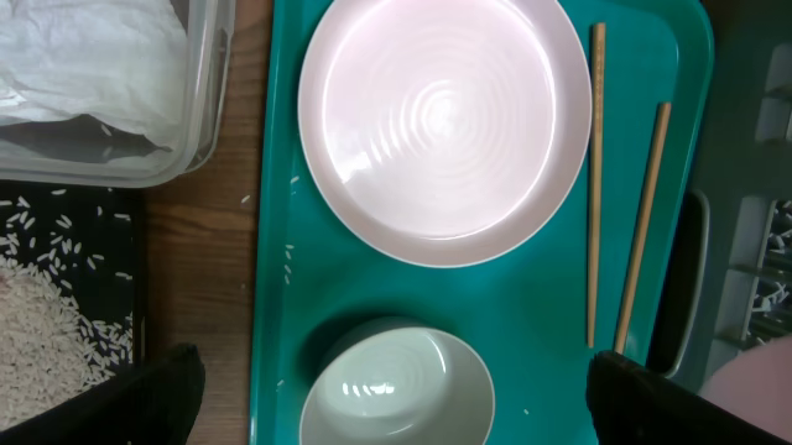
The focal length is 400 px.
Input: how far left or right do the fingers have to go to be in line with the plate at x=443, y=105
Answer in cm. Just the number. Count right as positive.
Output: 3.0
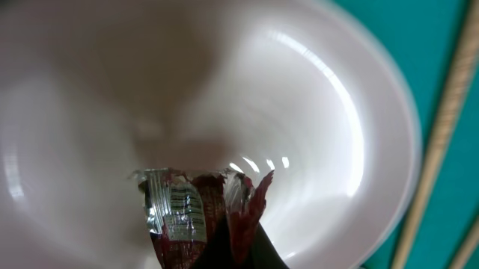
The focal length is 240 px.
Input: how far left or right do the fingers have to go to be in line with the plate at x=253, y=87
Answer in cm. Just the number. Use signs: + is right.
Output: 0.6
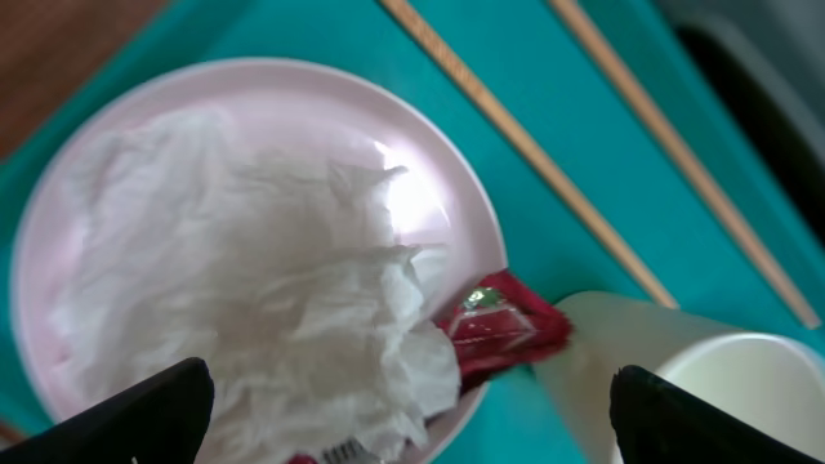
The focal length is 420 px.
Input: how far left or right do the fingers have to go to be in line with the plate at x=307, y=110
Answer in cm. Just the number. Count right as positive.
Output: -4.2
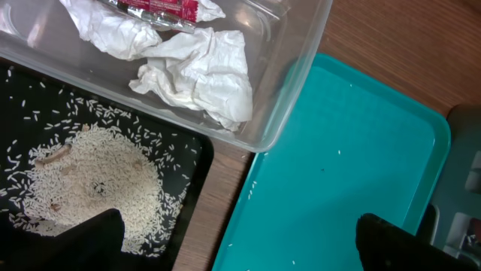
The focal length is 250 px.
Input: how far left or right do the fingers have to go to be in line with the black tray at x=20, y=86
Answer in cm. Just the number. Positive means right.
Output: -23.9
